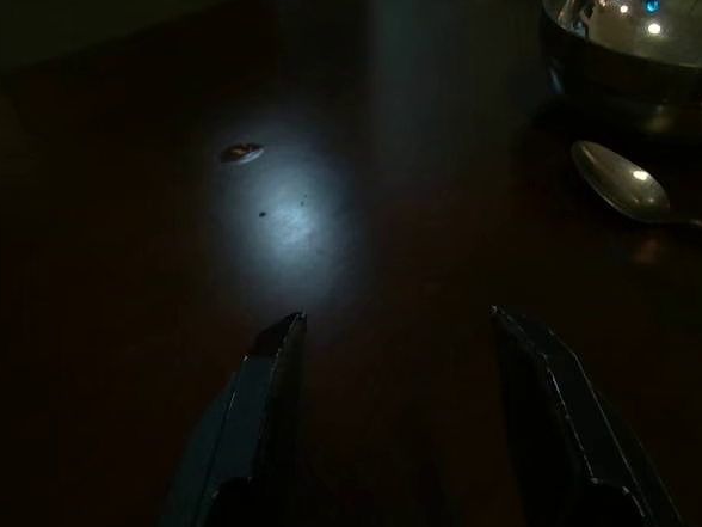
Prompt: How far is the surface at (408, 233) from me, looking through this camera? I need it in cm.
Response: roughly 24.9 cm

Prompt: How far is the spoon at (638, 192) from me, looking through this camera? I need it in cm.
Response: roughly 24.7 cm

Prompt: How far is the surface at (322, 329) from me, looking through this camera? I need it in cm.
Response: roughly 21.0 cm

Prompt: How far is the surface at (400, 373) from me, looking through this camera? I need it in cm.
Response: roughly 19.0 cm

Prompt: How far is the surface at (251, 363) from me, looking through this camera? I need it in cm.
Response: roughly 8.7 cm

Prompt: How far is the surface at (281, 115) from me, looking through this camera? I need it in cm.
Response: roughly 35.3 cm

